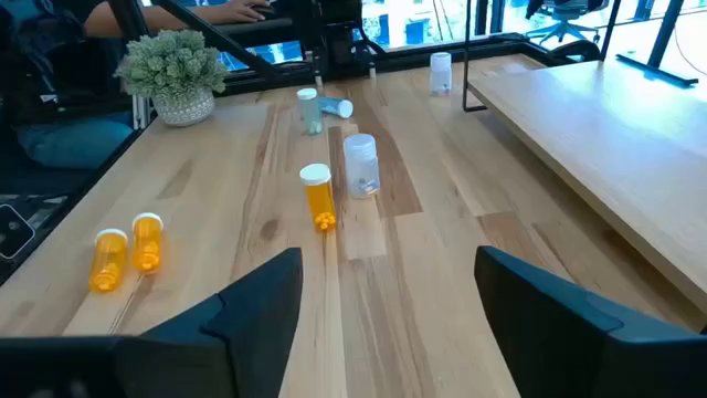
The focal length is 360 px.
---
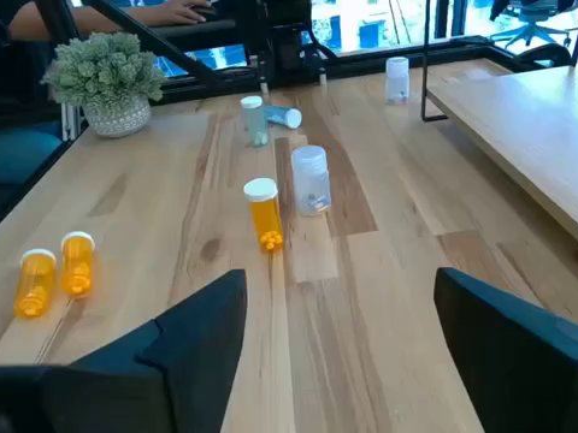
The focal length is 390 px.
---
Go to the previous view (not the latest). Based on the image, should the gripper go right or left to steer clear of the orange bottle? right
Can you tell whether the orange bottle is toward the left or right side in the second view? left
